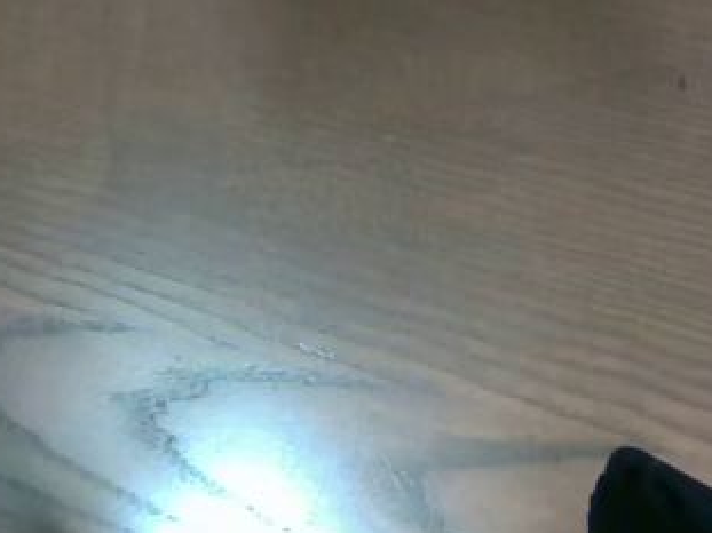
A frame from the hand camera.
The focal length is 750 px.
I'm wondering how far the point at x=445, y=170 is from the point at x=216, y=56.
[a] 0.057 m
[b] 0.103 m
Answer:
b
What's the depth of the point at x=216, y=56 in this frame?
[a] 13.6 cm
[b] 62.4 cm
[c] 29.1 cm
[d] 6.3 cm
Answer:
c
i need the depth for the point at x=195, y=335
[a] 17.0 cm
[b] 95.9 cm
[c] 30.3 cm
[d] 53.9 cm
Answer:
c
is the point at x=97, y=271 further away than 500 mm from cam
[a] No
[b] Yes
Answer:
a
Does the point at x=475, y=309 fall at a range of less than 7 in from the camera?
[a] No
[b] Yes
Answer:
a
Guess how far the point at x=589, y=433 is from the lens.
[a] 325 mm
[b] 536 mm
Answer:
a
